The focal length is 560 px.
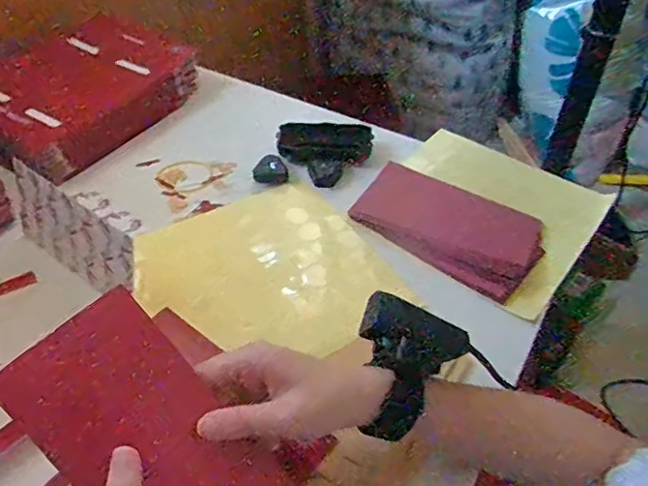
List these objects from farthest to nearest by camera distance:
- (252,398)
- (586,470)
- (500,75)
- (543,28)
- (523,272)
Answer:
(500,75)
(543,28)
(523,272)
(586,470)
(252,398)

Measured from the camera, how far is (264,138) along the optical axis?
0.672m

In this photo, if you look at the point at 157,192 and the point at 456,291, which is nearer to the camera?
the point at 456,291

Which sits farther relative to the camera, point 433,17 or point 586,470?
point 433,17

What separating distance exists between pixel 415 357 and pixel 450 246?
19.9cm

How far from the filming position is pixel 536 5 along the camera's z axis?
1.271m

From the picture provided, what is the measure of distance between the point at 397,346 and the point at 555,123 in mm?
1091

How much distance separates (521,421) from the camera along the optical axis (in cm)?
39.5

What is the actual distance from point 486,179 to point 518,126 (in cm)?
86.6

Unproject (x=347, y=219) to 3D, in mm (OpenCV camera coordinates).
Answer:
(25, -25, 595)

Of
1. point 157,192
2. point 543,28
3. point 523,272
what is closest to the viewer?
point 523,272

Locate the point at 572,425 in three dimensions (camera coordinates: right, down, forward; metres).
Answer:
(0.175, 0.129, 0.394)

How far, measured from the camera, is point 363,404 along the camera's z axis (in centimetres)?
37.8

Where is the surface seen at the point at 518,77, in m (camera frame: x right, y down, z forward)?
(0.511, -0.433, 1.464)

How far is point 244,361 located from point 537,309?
0.285m

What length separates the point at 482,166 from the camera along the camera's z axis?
68.0 centimetres

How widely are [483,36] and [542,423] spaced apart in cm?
119.7

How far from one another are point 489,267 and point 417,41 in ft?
3.382

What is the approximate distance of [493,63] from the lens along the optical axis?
1.450 metres

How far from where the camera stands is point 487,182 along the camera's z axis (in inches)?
26.61

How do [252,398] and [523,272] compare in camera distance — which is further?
[523,272]

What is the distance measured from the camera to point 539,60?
1.390 m

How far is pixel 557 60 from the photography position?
1342 mm
